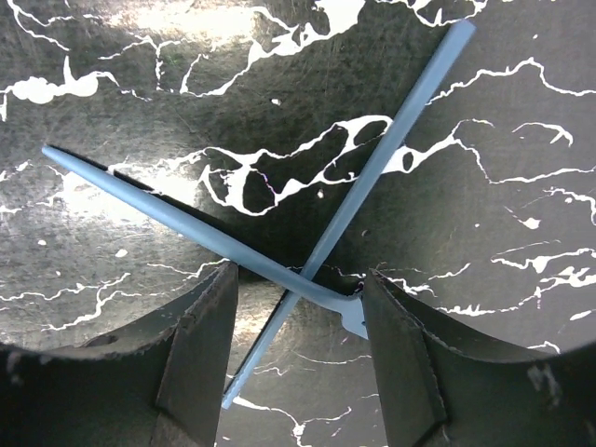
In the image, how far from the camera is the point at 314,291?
155mm

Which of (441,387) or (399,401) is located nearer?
(441,387)

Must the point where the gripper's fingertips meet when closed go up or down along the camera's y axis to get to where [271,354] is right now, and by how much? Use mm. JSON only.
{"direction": "down", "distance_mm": 39}

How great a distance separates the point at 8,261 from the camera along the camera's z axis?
143 mm

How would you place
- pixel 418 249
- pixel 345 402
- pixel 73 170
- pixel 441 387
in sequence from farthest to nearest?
pixel 345 402
pixel 418 249
pixel 73 170
pixel 441 387

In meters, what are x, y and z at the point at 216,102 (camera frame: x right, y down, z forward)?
(-0.031, -0.046, 0.133)

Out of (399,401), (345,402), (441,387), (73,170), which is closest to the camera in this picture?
(441,387)

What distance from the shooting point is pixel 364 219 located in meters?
0.152

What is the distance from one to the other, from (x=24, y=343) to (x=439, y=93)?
7.84 inches

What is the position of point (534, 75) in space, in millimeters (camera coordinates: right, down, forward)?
(91, -60, 142)

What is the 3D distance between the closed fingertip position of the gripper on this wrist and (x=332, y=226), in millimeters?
25

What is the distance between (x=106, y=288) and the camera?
0.492ft

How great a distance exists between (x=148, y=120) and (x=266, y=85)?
0.148ft

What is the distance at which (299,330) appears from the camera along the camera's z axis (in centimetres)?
16.4

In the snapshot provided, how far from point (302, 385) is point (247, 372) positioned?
2.7cm

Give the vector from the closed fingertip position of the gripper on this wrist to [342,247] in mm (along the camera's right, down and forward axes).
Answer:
(19, -11, 6)

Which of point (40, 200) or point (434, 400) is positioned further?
point (40, 200)

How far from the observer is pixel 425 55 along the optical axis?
0.445ft

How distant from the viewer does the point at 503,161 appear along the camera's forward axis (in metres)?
0.151

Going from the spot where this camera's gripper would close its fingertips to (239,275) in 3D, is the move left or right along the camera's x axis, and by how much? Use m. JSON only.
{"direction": "left", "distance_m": 0.024}

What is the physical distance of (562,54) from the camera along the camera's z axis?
141 mm

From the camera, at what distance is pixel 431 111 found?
142 mm

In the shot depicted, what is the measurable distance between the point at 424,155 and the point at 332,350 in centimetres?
9.6

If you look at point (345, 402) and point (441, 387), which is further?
point (345, 402)

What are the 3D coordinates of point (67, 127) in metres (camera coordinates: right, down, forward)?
(-0.085, -0.036, 0.131)

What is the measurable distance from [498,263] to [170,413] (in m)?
0.148

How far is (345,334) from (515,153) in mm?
107
